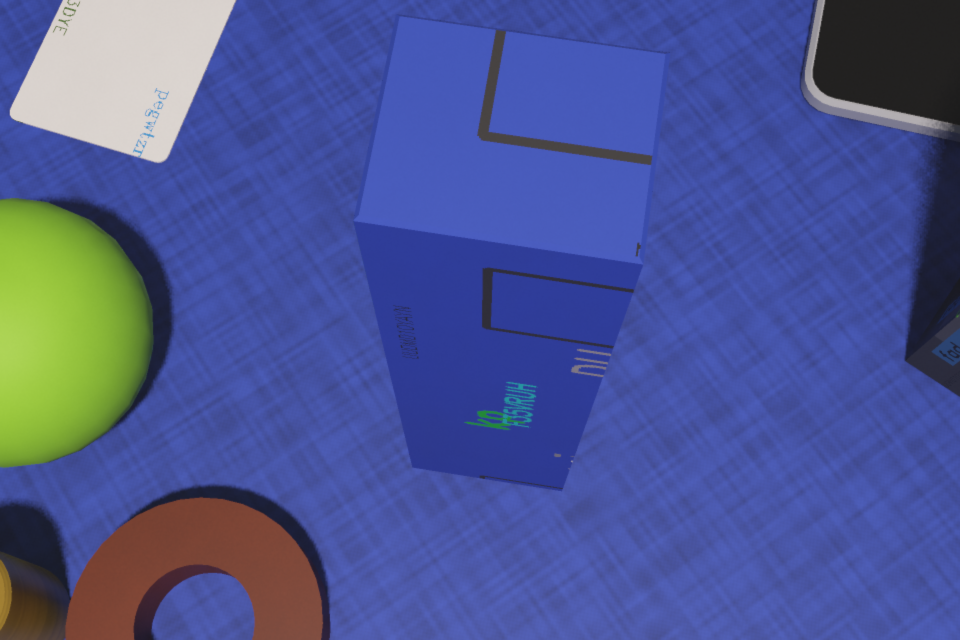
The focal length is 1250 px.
### How far is the box at (x=505, y=236) from where the picture was taken (inches)? Roughly is fine.
7in

### How far is pixel (x=145, y=60) from where the picture was taken (inches)? Roughly is fine.
16in

### How far is pixel (x=782, y=586) from where the picture was taken (inches)? Roughly is fine.
14in

### How far is pixel (x=105, y=9) from where the picture was taken (inches)? Roughly is fine.
16in

### How far is pixel (x=152, y=125) from where the picture was taken (inches)? Roughly is fine.
16in

### How far is pixel (x=8, y=571) from where the picture was taken (inches)? Roughly is fine.
12in

